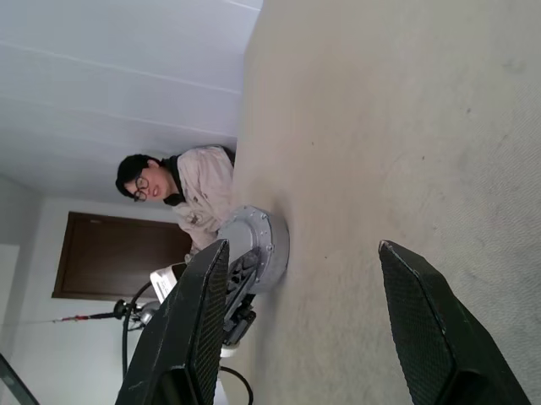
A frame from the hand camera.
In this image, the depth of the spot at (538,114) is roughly 11.1 cm.
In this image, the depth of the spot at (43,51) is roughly 94.8 cm.
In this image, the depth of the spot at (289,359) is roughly 29.2 cm.
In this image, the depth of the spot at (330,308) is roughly 23.3 cm.
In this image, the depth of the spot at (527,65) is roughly 11.8 cm.
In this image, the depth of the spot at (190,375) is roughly 6.4 cm.
